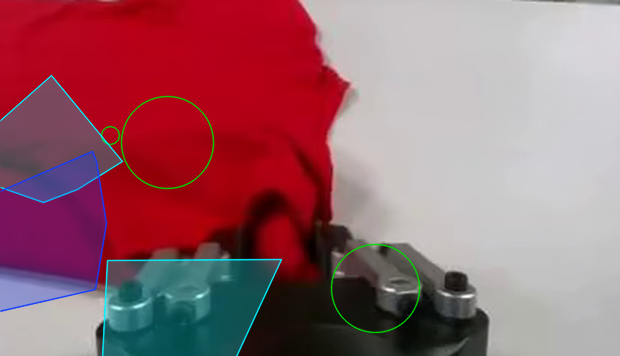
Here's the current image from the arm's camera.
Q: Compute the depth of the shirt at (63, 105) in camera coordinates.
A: Approximately 31.7 cm
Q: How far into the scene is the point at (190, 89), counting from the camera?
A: Approximately 35.0 cm
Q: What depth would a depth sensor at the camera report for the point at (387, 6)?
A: Approximately 53.4 cm
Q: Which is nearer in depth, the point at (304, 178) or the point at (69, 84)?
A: The point at (304, 178)
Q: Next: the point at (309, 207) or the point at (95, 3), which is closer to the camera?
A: The point at (309, 207)
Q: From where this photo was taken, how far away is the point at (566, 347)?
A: Approximately 21.0 cm
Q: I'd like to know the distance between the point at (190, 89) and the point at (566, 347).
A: Approximately 27.2 cm
